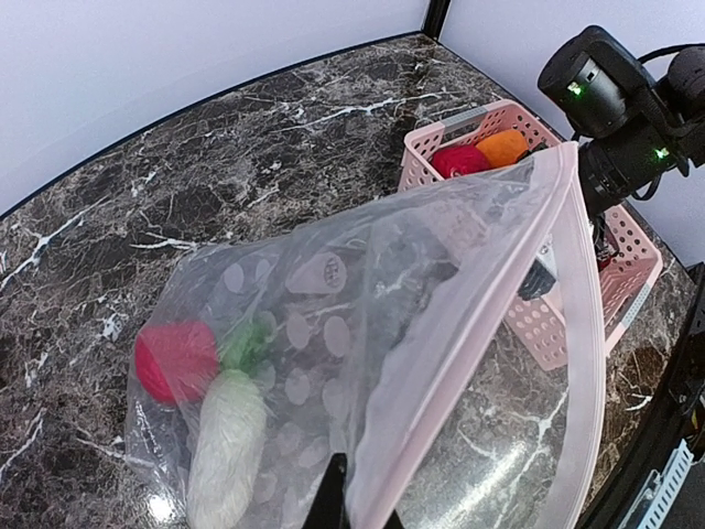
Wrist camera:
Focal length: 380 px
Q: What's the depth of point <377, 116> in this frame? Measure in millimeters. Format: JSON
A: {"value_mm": 508}
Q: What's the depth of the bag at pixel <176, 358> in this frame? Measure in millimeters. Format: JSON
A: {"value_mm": 278}
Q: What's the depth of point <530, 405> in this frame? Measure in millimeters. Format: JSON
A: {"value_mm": 336}
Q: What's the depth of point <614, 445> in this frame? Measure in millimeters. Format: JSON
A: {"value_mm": 318}
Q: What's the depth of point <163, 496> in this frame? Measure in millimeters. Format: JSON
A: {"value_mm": 263}
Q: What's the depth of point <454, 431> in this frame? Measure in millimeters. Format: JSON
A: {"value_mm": 319}
